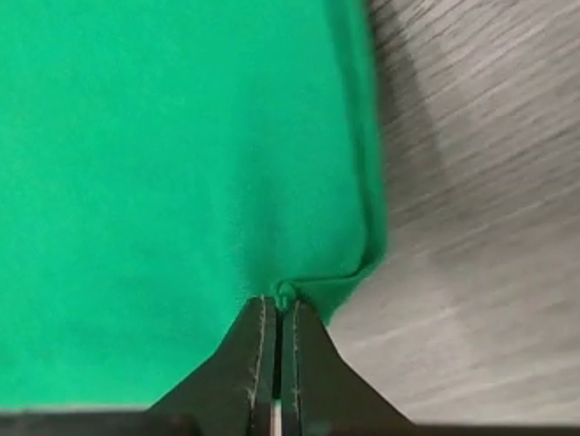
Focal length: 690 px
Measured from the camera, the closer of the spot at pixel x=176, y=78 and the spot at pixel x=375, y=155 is the spot at pixel x=375, y=155.
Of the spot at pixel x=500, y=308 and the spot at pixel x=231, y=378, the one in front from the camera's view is the spot at pixel x=231, y=378.
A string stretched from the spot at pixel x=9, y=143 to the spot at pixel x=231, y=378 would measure 22.8 cm.
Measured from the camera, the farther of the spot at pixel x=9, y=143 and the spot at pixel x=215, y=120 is the spot at pixel x=9, y=143.
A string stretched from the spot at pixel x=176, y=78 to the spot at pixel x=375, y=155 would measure 7.5 cm.
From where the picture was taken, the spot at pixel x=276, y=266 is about 21.4 cm away.
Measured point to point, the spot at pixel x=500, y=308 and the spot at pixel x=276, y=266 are 6.9 cm apart.
